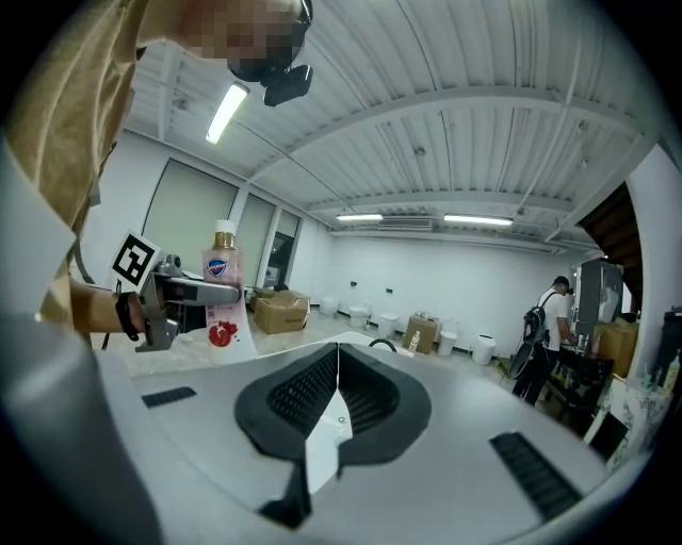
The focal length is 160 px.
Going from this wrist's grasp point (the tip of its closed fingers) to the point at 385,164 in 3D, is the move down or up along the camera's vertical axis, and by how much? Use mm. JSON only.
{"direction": "up", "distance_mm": 1556}

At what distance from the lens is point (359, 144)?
1790mm

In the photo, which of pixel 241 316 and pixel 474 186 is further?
pixel 474 186

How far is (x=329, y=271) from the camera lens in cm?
525.3

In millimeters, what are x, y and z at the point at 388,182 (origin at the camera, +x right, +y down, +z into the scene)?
(801, -1431, 2466)

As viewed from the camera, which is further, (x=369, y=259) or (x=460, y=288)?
(x=369, y=259)

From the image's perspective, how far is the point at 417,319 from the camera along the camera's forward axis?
2.94 meters

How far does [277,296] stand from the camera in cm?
291.2

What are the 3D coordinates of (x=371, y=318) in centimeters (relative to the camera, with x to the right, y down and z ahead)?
(82.4, 140.1, 418.7)

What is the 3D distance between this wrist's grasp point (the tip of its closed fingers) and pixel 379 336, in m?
3.71

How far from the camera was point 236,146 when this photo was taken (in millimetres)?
1987

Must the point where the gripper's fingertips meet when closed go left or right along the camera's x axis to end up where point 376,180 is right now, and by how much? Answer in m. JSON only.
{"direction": "right", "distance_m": 0.614}

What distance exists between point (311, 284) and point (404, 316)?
2764 millimetres

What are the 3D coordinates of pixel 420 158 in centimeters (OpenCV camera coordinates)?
(104.7, -144.2, 174.9)

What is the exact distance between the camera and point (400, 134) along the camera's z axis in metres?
1.49

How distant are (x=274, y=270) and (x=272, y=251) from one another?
1.663 feet

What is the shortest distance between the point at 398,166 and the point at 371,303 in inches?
131.52

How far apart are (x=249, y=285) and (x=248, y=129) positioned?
3.16 meters

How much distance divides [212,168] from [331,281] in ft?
14.11

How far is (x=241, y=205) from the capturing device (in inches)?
117.55

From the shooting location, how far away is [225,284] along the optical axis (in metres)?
0.21

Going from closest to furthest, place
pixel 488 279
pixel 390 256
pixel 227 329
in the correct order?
1. pixel 227 329
2. pixel 488 279
3. pixel 390 256

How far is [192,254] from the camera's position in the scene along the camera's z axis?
7.938ft

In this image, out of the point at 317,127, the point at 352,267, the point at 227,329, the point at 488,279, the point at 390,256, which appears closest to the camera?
the point at 227,329

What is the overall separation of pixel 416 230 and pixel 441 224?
65.6 centimetres

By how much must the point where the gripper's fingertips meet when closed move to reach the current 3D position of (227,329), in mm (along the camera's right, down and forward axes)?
(-158, 38, 90)

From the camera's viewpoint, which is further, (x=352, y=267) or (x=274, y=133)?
(x=352, y=267)
